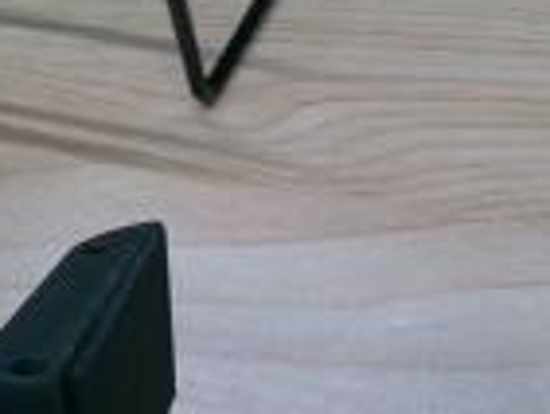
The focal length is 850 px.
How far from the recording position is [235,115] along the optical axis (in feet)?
0.636

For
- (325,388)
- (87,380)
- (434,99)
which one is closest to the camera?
(87,380)

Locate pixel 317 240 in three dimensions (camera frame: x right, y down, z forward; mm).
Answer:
(9, 7, 169)

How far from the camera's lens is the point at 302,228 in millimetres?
171

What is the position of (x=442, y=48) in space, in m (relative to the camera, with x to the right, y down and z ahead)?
(0.040, -0.037, 0.200)

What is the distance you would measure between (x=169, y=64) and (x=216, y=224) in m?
0.052

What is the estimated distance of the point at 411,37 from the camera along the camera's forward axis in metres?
0.204

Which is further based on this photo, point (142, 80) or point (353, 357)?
point (142, 80)

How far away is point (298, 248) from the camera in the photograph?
0.168 meters

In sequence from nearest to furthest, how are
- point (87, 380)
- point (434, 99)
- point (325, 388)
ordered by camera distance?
point (87, 380) → point (325, 388) → point (434, 99)

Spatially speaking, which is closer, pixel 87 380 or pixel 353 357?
pixel 87 380

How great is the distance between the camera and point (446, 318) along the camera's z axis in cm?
15.4

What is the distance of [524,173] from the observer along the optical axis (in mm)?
173

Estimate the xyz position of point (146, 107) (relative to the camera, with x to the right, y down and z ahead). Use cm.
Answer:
(-2.9, -2.3, 20.0)

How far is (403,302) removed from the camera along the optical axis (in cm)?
15.7

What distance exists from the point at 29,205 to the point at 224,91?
0.050 metres

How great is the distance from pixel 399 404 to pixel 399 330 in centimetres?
1.5

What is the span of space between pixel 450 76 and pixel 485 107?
0.012 metres

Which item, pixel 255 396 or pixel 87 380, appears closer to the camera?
pixel 87 380

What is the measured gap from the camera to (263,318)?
15.9 centimetres

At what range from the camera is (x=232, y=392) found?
0.150 m

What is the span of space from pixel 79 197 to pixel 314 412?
7.2 cm
